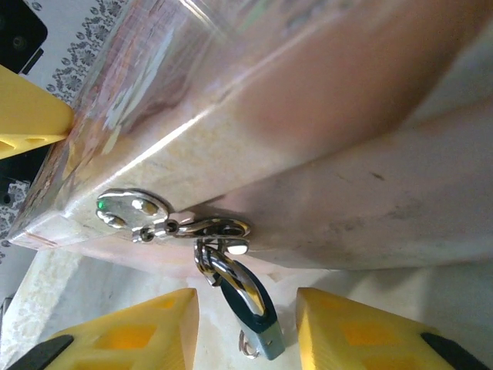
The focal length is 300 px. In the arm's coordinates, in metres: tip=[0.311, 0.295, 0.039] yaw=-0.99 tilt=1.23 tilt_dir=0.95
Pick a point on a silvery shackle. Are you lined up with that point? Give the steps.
Silvery shackle: at (240, 279)
Going straight down, the gripper lands at: (248, 302)
Error right in the picture: about 0.009 m (measured in the arm's xy plane; from this camera angle, the point appears left of the landing spot)
Error up in the picture: about 0.003 m
Picture right, in the arm's axes = (cos(yaw), sin(yaw)) = (cos(-0.99), sin(-0.99)) = (0.549, -0.836)
Picture up, in the arm's axes = (-sin(yaw), cos(yaw)) = (0.836, 0.549)
Move = error right * picture right + error up * picture up = 0.009 * (0.549, -0.836) + 0.003 * (0.836, 0.549) = (0.007, -0.006) m
New position = tip + move = (0.311, 0.295) + (0.007, -0.006) = (0.318, 0.289) m
Distance to move = sqrt(0.007^2 + (-0.006)^2) = 0.009 m
Lined up (within 0.02 m)? 0.009 < 0.02, so yes
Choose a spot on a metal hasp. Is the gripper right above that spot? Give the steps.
Metal hasp: at (209, 228)
Going straight down, the gripper lands at: (248, 302)
Error right in the picture: about 0.015 m (measured in the arm's xy plane; from this camera angle, the point appears left of the landing spot)
Error up in the picture: about 0.009 m
Picture right, in the arm's axes = (cos(yaw), sin(yaw)) = (cos(-0.99), sin(-0.99)) = (0.549, -0.836)
Picture up, in the arm's axes = (-sin(yaw), cos(yaw)) = (0.836, 0.549)
Move = error right * picture right + error up * picture up = 0.015 * (0.549, -0.836) + 0.009 * (0.836, 0.549) = (0.016, -0.008) m
New position = tip + move = (0.311, 0.295) + (0.016, -0.008) = (0.327, 0.287) m
Distance to move = sqrt(0.016^2 + (-0.008)^2) = 0.018 m
Lined up (within 0.02 m)? 0.018 < 0.02, so yes
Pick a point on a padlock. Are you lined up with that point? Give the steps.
Padlock: at (258, 327)
Going straight down, the gripper lands at: (248, 302)
Error right in the picture: about 0.001 m
Error up in the picture: about -0.007 m
Picture right, in the arm's axes = (cos(yaw), sin(yaw)) = (cos(-0.99), sin(-0.99)) = (0.549, -0.836)
Picture up, in the arm's axes = (-sin(yaw), cos(yaw)) = (0.836, 0.549)
Move = error right * picture right + error up * picture up = 0.001 * (0.549, -0.836) + (-0.007) * (0.836, 0.549) = (-0.005, -0.005) m
New position = tip + move = (0.311, 0.295) + (-0.005, -0.005) = (0.306, 0.290) m
Distance to move = sqrt((-0.005)^2 + (-0.005)^2) = 0.007 m
Lined up (within 0.02 m)? 0.007 < 0.02, so yes
